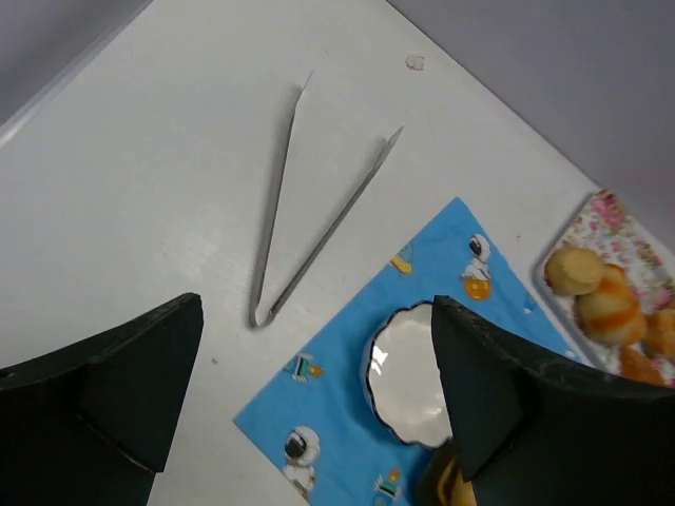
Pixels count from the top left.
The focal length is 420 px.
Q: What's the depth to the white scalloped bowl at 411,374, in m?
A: 0.438
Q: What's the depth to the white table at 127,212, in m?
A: 0.371
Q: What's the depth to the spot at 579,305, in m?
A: 0.544
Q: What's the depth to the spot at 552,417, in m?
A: 0.066
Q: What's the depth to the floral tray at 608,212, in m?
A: 0.613
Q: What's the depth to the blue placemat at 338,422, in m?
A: 0.405
